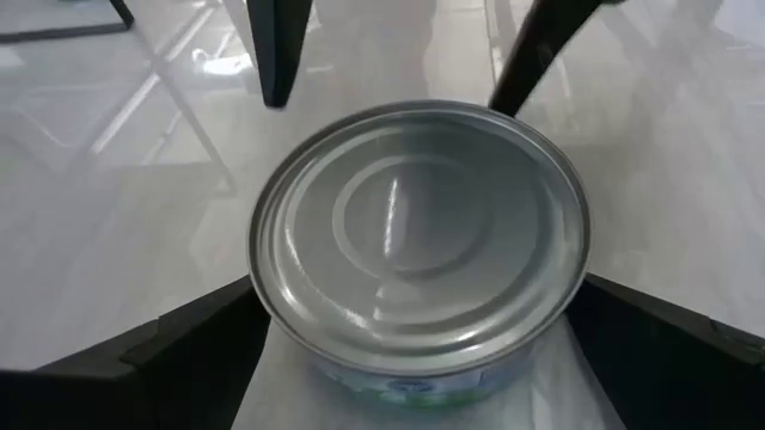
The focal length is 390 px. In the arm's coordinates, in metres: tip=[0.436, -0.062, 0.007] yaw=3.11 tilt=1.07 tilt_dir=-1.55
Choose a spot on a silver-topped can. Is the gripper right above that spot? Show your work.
Silver-topped can: pixel (417, 233)
Going straight down, the gripper lands at: (421, 286)
Error right in the picture ≈ 0.000 m
Error up in the picture ≈ 0.000 m
Picture right, in the arm's axes = (cos(yaw), sin(yaw)) = (cos(3.11), sin(3.11)) = (-1.000, 0.032)
Picture up, in the arm's axes = (-sin(yaw), cos(yaw)) = (-0.032, -1.000)
Move = error right × picture right + error up × picture up = 0.000 × (-1.000, 0.032) + 0.000 × (-0.032, -1.000) = (0.000, 0.000) m
Goal = tip + move = (0.436, -0.062) + (0.000, 0.000) = (0.436, -0.062) m
Length of the move = √(0.000² + 0.000²) = 0.000 m
Lined up (within 0.02 m)? 0.000 < 0.02, so yes
